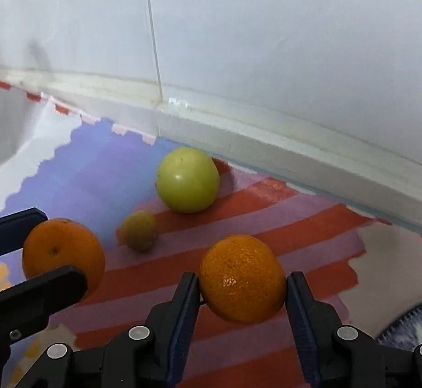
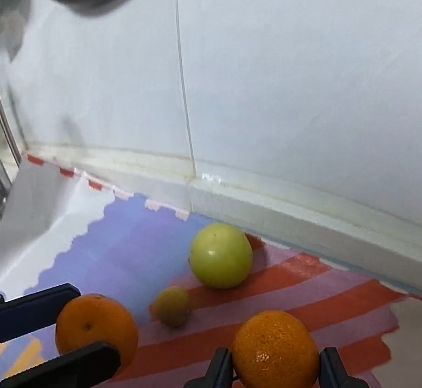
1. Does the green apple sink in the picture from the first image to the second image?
yes
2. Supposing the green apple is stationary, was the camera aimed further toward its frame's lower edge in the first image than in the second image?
yes
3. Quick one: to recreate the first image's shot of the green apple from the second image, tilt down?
yes
